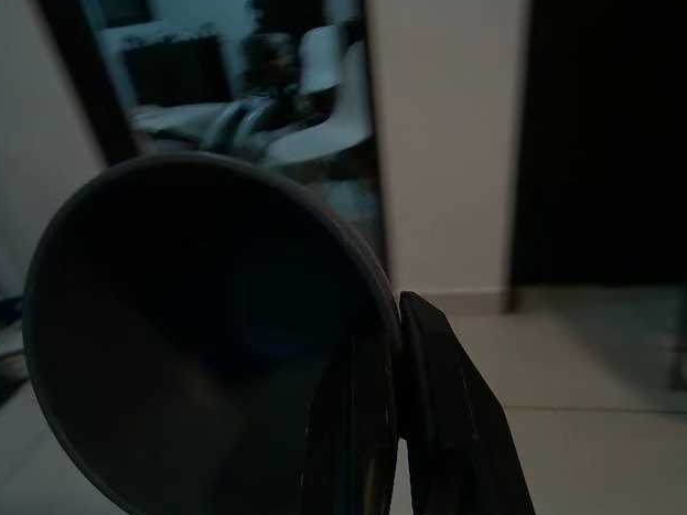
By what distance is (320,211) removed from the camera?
86 millimetres

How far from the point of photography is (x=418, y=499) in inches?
3.05

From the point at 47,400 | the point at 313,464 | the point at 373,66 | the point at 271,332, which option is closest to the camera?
the point at 313,464

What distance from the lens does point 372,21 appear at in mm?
916

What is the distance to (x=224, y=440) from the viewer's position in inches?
5.09

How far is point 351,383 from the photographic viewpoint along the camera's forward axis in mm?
74

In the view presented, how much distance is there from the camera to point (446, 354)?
0.080 metres

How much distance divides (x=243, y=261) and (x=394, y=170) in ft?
3.217

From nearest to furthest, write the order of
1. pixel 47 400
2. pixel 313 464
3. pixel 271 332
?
pixel 313 464 < pixel 47 400 < pixel 271 332

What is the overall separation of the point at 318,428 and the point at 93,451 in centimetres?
6.6

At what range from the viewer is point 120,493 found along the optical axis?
0.344 ft

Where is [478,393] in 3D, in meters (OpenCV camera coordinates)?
(0.022, 0.022, 0.075)

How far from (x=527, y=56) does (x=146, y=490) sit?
40.06 inches

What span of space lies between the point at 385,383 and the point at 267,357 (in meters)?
0.076

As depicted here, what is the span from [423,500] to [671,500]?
0.994 metres

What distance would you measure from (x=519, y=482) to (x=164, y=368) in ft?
0.327

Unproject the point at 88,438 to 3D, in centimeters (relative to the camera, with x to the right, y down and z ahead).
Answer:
(-5.9, 4.2, 10.5)

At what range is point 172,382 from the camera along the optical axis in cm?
12.9

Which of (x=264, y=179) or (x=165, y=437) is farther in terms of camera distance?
(x=165, y=437)

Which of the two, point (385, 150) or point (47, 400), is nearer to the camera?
point (47, 400)

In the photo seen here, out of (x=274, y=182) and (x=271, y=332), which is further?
(x=271, y=332)

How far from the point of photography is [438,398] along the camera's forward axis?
70 millimetres

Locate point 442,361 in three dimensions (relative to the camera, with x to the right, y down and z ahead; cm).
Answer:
(1.7, 1.8, 7.8)
